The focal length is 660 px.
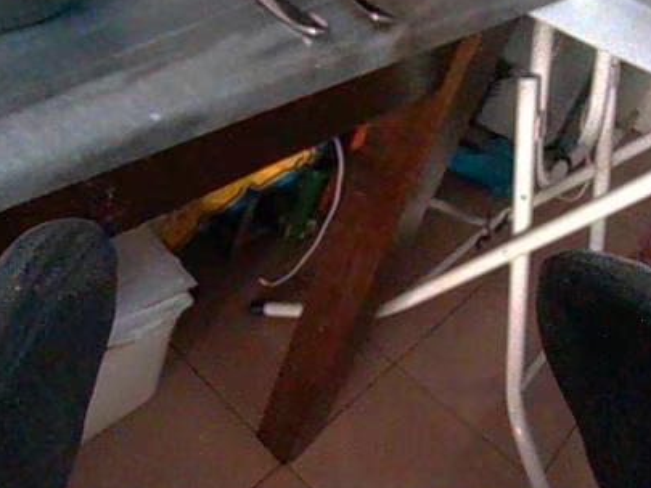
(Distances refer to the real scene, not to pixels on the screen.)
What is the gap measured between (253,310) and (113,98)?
0.864 metres

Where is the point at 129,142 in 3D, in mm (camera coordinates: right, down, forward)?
(-75, -39, 247)

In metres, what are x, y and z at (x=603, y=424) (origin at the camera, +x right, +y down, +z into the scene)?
(0.035, 0.023, 0.088)

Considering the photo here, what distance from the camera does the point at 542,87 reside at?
32.09 inches

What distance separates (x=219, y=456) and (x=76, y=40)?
0.754 metres

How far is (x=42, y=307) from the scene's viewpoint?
0.071 meters

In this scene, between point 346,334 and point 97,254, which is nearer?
point 97,254

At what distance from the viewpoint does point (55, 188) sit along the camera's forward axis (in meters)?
0.222

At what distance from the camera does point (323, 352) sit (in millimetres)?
798

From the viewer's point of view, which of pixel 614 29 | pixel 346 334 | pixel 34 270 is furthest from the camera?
pixel 346 334

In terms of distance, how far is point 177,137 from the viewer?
0.269m

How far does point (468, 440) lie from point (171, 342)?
48.3 centimetres

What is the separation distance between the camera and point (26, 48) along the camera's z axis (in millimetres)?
250

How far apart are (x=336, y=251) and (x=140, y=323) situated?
252 millimetres

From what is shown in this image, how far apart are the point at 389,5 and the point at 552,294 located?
0.310 m

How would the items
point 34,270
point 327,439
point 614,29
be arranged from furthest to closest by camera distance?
point 327,439, point 614,29, point 34,270

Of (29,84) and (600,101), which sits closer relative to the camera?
(29,84)

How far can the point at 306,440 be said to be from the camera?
3.077ft

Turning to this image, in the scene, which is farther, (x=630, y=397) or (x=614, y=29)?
(x=614, y=29)

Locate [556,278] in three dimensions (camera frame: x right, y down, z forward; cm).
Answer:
(3.3, 0.5, 9.8)

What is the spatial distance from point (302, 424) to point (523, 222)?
0.394 metres

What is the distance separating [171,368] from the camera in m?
0.978

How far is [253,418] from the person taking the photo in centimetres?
96.4
